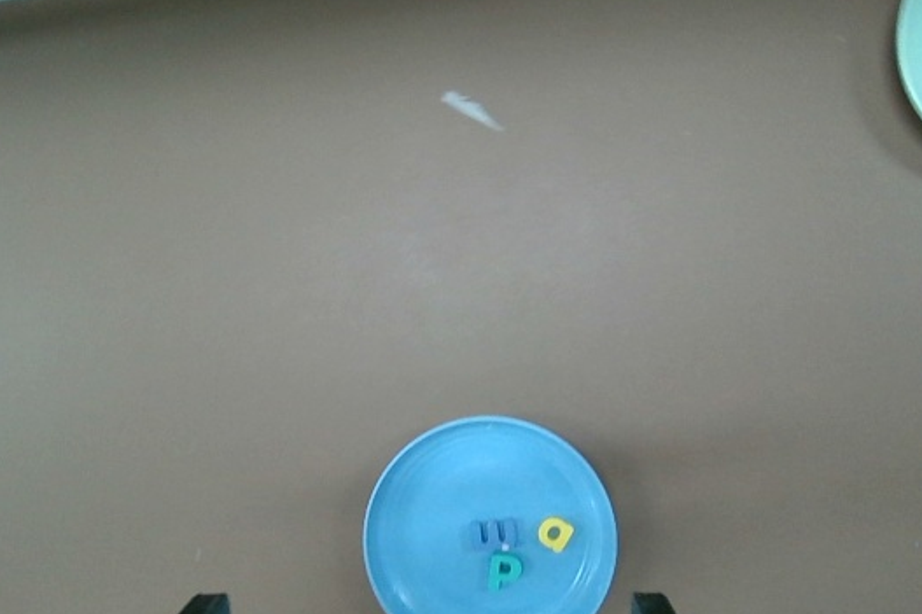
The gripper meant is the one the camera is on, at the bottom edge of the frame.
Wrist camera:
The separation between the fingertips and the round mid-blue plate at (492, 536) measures 386 millimetres.
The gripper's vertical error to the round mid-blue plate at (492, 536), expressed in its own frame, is 117 millimetres down.
